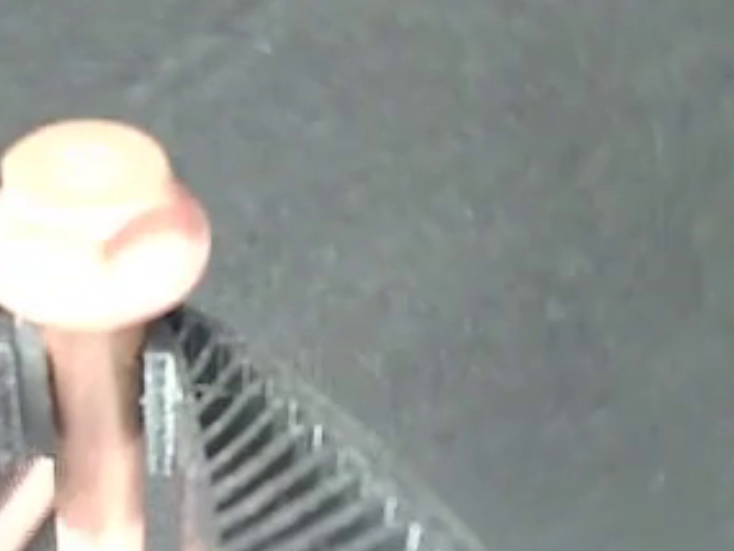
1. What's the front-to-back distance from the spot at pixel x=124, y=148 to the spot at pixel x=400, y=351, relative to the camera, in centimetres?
10.0 centimetres
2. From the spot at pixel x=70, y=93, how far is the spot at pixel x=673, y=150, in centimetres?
10.1 centimetres
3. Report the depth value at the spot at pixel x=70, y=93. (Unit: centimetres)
19.0 centimetres
